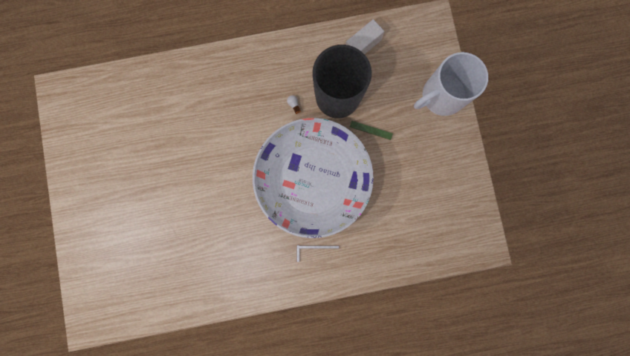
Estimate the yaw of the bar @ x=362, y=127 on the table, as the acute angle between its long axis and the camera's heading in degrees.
70

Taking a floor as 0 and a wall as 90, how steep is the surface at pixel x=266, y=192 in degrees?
52

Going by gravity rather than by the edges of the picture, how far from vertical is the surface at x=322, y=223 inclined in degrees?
43

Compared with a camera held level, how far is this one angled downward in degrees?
84

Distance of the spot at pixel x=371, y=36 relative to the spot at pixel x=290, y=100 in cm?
18.3

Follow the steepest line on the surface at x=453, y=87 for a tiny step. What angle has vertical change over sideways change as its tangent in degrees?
0

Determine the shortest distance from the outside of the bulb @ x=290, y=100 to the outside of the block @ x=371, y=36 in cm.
12.9

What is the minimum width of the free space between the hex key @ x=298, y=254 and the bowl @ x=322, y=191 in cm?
3.7

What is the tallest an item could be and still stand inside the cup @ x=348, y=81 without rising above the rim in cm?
11.4

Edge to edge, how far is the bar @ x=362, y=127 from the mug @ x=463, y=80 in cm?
5.8

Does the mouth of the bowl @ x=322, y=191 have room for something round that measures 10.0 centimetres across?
yes

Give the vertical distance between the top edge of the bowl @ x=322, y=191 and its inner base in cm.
5.5

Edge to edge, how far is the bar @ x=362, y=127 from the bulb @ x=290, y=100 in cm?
9.3

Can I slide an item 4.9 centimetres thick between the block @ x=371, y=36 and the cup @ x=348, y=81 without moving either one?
no

